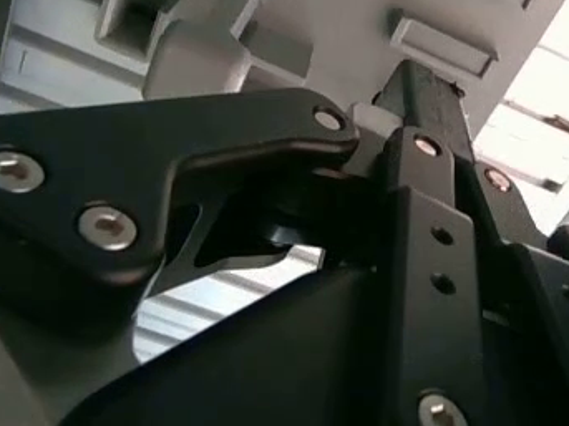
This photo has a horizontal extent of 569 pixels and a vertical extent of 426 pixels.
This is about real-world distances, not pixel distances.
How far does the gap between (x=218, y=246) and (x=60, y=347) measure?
1.53 inches

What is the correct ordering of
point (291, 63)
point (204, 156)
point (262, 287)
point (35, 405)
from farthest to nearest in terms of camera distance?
point (262, 287) > point (291, 63) > point (204, 156) > point (35, 405)

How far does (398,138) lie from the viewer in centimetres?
12.3

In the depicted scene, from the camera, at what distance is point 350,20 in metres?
0.34

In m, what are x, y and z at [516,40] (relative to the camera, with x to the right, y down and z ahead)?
(0.123, -0.091, 0.329)

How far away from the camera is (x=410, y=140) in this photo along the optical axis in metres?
0.12

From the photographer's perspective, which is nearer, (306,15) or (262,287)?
(306,15)

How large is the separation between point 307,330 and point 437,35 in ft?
0.91

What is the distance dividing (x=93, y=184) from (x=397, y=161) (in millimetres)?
53

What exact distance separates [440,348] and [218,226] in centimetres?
4.8

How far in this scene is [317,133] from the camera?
112mm

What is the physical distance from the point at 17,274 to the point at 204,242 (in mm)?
40

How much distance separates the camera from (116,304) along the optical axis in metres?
0.08

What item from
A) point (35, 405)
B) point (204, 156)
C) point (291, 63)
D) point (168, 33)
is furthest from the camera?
point (291, 63)

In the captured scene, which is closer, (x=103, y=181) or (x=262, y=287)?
(x=103, y=181)

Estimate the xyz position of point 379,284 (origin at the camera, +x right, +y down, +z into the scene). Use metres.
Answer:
(0.013, 0.009, 0.089)

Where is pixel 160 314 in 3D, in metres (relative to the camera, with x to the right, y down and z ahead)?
(-0.086, 0.070, 0.494)

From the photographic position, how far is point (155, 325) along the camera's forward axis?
19.73 inches

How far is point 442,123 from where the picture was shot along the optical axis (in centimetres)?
14.2

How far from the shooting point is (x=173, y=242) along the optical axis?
10.3 centimetres

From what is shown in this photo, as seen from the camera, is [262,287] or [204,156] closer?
[204,156]

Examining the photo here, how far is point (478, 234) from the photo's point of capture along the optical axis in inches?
4.53

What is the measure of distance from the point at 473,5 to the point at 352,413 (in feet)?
0.96
